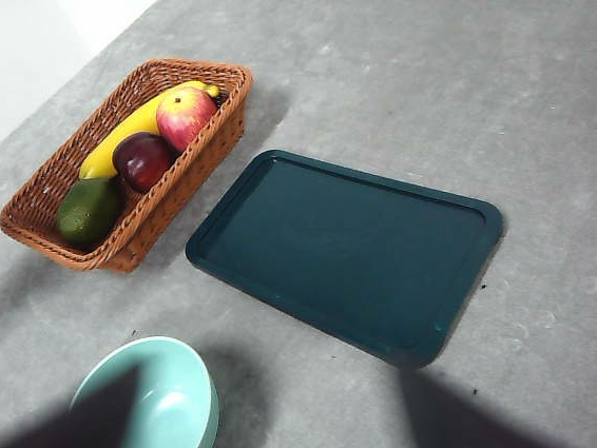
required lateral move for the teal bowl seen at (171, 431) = left
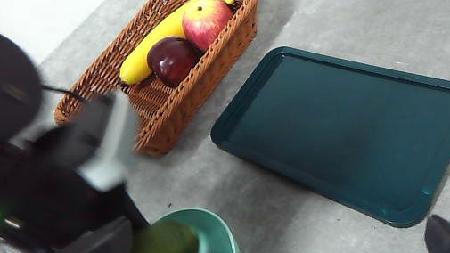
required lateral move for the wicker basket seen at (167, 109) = left
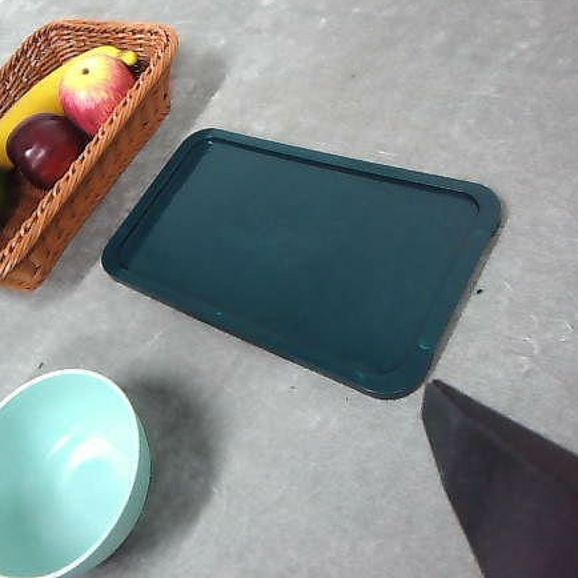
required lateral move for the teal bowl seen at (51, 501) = left
